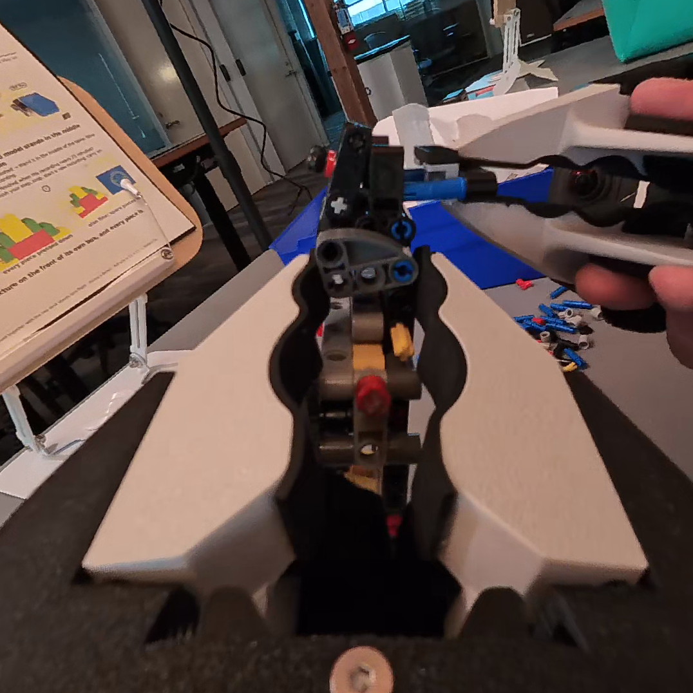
| the grey table at pixel (676, 391) camera depth | 30.3 cm. |
| camera depth of the partly built lego model at pixel (365, 304) | 13.4 cm. |
| true distance the grey table at pixel (676, 391) to the partly built lego model at pixel (365, 304) | 26.0 cm. |
| farther target (pixel (323, 18), pixel (328, 451)) | Pixel (323, 18). |
| pixel (145, 625) depth (from camera) | 6.1 cm. |
